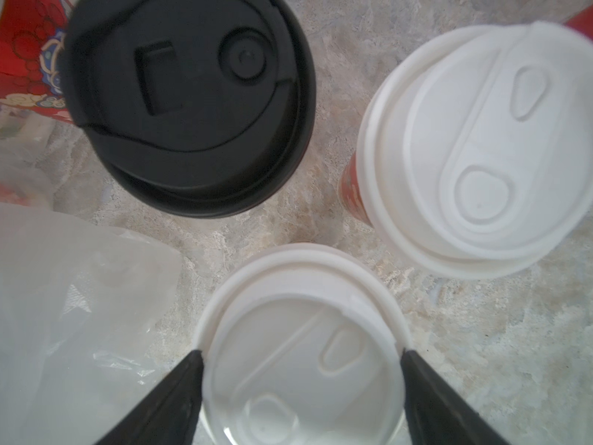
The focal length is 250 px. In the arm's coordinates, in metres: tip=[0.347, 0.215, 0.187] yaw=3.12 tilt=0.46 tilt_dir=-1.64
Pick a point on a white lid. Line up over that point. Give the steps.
White lid: at (304, 381)
Going straight down, the gripper lands at: (308, 364)
Gap right in the picture ≈ -0.001 m
Gap up in the picture ≈ -0.001 m
Picture right, in the arm's axes = (cos(yaw), sin(yaw)) = (cos(3.12), sin(3.12)) = (-1.000, 0.022)
Picture up, in the arm's axes = (-sin(yaw), cos(yaw)) = (-0.022, -1.000)
Move = gap right * picture right + gap up * picture up = -0.001 * (-1.000, 0.022) + (-0.001) * (-0.022, -1.000) = (0.001, 0.001) m
Target = tip + move = (0.347, 0.215) + (0.001, 0.001) = (0.348, 0.216) m
Distance to move = sqrt(0.001^2 + 0.001^2) = 0.001 m
Lined up before the move (within 0.02 m)? 0.001 < 0.02, so yes
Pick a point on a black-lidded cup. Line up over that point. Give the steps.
Black-lidded cup: at (188, 81)
Going straight down, the gripper lands at: (308, 364)
Gap right in the picture ≈ -0.043 m
Gap up in the picture ≈ 0.097 m
Picture right, in the arm's axes = (cos(yaw), sin(yaw)) = (cos(3.12), sin(3.12)) = (-1.000, 0.022)
Picture up, in the arm's axes = (-sin(yaw), cos(yaw)) = (-0.022, -1.000)
Move = gap right * picture right + gap up * picture up = -0.043 * (-1.000, 0.022) + 0.097 * (-0.022, -1.000) = (0.041, -0.098) m
Target = tip + move = (0.347, 0.215) + (0.041, -0.098) = (0.388, 0.117) m
Distance to move = sqrt(0.041^2 + (-0.098)^2) = 0.106 m
Lined up before the move (within 0.02 m)? 0.106 >= 0.02, so no
